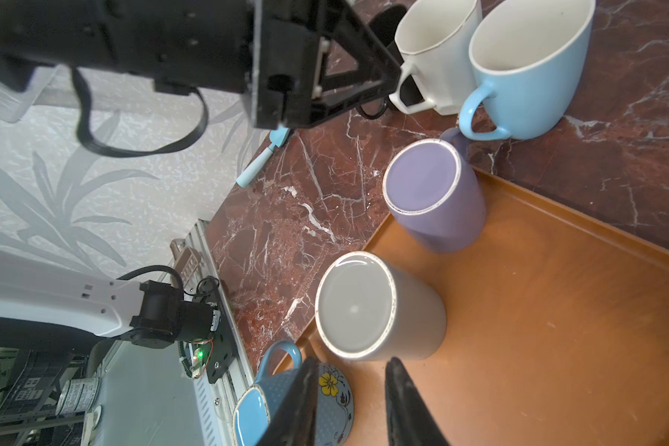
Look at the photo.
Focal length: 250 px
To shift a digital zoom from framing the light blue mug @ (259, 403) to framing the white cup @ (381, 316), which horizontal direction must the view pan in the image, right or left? Right
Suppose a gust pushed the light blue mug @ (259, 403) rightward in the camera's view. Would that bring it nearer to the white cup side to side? Yes
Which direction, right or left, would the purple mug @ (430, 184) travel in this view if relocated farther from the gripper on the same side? Right
